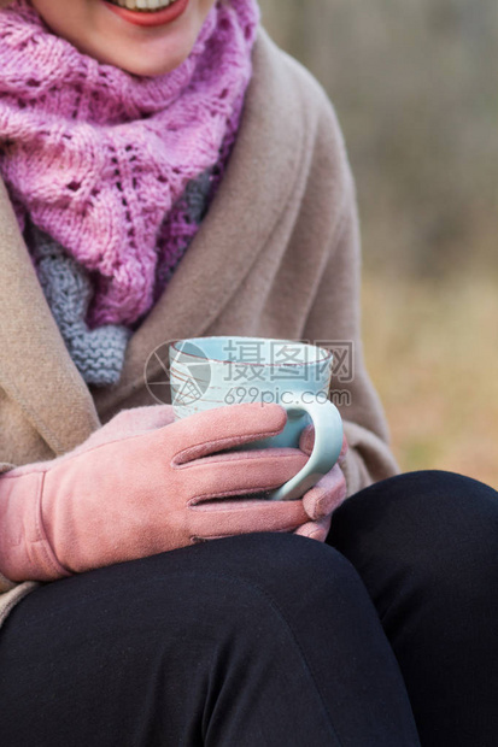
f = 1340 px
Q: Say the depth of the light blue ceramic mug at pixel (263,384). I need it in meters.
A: 0.741 meters.
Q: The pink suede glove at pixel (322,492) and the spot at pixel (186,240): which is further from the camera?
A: It would be the spot at pixel (186,240).
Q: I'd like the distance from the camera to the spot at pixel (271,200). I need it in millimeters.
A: Maybe 1004 millimeters.
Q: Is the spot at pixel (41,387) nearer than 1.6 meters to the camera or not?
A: yes
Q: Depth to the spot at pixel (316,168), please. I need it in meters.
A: Its depth is about 1.071 meters.
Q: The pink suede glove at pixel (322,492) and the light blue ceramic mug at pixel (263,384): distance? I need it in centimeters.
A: Best guess: 7.2 centimeters.
